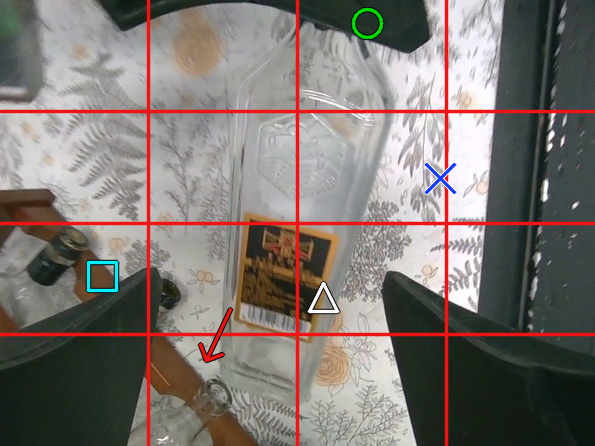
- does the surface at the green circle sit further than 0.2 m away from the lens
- no
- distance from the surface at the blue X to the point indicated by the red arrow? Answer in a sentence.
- The actual distance between the surface at the blue X and the point indicated by the red arrow is close to 0.259 m.
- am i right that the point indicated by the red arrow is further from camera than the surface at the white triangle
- yes
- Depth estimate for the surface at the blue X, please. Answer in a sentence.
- The camera sees the surface at the blue X at a depth of 0.305 m.
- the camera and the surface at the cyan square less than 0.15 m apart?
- no
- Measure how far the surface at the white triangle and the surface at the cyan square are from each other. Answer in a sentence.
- The surface at the white triangle and the surface at the cyan square sit about 0.262 m from each other.
